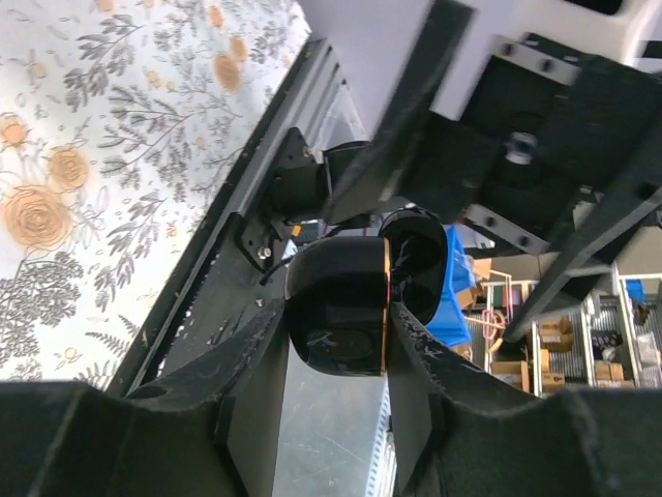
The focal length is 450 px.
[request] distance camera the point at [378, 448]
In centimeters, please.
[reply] The depth is 73.1 centimeters.
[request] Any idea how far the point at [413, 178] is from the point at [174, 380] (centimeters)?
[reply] Roughly 19.1 centimeters in a straight line.
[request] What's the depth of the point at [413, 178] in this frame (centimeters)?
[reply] Maybe 24.5 centimeters.
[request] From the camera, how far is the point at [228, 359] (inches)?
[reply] Around 3.6 inches.
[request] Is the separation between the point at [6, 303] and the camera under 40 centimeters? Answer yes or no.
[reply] Yes
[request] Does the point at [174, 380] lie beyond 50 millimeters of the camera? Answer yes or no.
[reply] Yes
